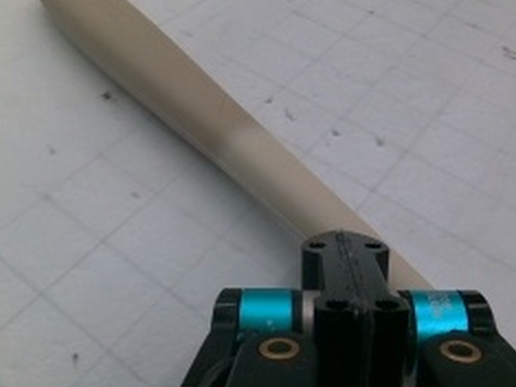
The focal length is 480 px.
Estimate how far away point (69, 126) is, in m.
0.143
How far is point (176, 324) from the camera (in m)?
0.109
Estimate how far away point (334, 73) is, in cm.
16.5
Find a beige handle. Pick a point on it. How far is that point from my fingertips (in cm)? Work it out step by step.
Where the fingertips would meet: pixel (337, 277), depth: about 11.2 cm
Beige handle: pixel (121, 40), depth: about 14.5 cm
Forward = object depth - fingertip depth = 14.5 - 11.2 = 3.3 cm
Right of the fingertips: about -6.3 cm
Down from the fingertips: about -7.1 cm
Total distance = sqrt(forward^2 + right^2 + down^2) = sqrt(3.3^2 + (-6.3)^2 + (-7.1)^2) = 10.0 cm
